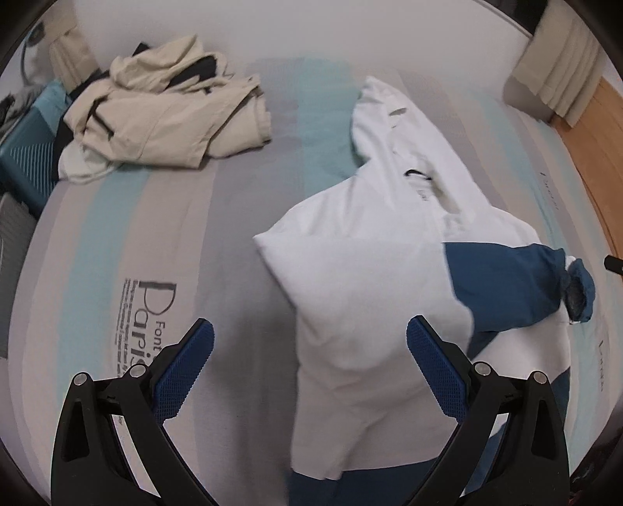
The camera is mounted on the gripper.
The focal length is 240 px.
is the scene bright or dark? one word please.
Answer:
bright
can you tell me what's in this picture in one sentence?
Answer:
a white and blue garment is spread out on a striped bed, with a pile of beige clothing behind it and two black gripper fingers with blue pads in front.
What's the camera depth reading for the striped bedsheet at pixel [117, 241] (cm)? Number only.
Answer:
29.0
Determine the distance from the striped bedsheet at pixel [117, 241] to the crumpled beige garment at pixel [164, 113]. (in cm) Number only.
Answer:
22.8
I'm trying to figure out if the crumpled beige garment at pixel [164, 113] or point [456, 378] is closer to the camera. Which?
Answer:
point [456, 378]
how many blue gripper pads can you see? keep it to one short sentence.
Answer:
there are two blue gripper pads.
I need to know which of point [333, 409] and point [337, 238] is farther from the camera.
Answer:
point [337, 238]
